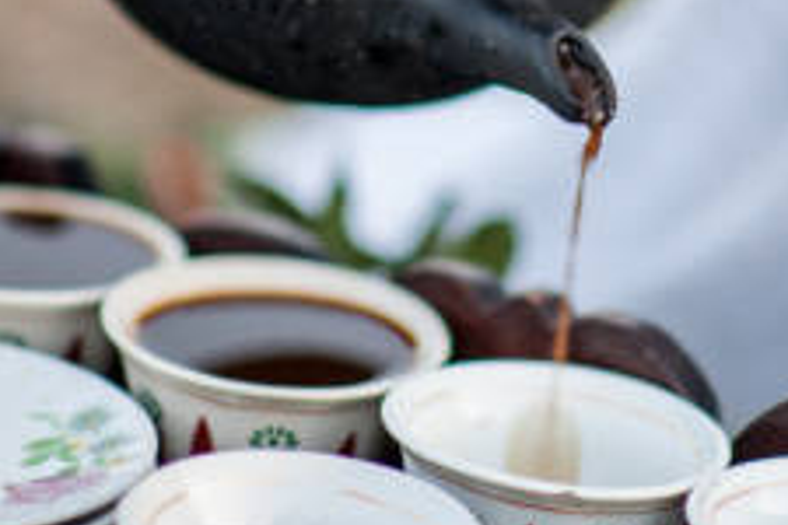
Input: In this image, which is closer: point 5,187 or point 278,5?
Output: point 278,5
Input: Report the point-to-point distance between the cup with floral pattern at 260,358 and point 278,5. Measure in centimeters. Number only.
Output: 8.2
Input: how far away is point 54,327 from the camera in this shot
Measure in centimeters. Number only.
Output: 80.9
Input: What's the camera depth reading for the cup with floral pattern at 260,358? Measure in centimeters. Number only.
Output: 79.4
